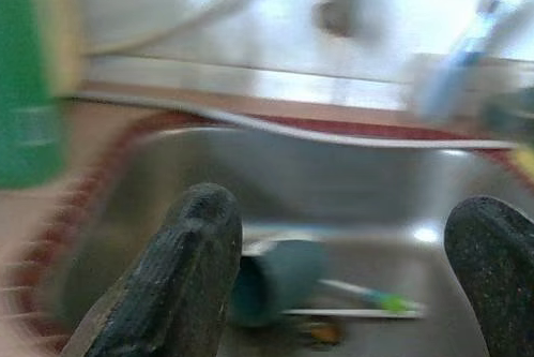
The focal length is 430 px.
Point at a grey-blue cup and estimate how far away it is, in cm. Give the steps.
Location: (276, 279)
Edges: (263, 253), (286, 308)
Apparent span = √((286 - 263)² + (308 - 253)²) = 60 px
Real span ≈ 5.9 cm
Distance = focal length × real span / apparent span = 430 × 5.9 / 60 = 42.3 cm
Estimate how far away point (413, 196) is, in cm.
55.0
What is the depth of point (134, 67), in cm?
52.5
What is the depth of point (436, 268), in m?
0.541
